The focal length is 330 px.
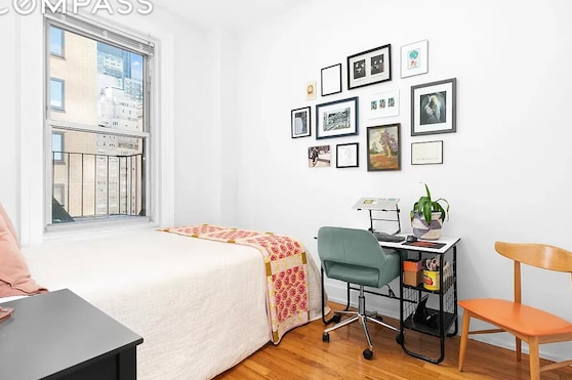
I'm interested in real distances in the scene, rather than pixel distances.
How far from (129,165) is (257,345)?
225 centimetres

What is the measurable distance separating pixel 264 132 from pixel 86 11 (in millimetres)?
1862

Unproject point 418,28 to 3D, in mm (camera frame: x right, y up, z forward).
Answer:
(1033, 1257, 2531)

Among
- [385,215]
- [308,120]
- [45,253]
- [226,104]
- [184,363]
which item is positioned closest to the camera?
[184,363]

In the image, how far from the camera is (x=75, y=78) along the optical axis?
2.96 m

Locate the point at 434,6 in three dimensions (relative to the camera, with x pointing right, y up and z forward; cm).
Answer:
(112, 138, 246)

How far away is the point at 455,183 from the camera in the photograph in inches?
93.4

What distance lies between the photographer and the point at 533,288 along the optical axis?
6.83ft

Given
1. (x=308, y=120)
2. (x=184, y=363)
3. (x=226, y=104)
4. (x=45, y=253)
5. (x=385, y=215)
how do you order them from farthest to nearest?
(x=226, y=104) → (x=308, y=120) → (x=385, y=215) → (x=45, y=253) → (x=184, y=363)

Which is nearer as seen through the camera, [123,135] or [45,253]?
[45,253]

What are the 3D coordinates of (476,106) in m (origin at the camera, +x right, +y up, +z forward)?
(1.34, 0.59, 2.28)

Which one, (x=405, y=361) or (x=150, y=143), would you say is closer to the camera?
(x=405, y=361)

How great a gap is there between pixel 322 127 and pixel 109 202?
7.19 feet

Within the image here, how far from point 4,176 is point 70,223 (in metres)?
0.62

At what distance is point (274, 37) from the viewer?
11.5 feet

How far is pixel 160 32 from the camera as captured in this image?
3340 millimetres

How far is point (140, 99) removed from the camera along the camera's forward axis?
3.40 metres

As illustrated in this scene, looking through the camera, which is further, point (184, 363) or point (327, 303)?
point (327, 303)

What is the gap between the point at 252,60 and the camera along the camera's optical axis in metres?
3.73

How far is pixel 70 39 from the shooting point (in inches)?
115

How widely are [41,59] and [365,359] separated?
3.20 metres

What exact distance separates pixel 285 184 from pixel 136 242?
1.47 metres

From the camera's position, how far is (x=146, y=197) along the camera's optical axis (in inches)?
136
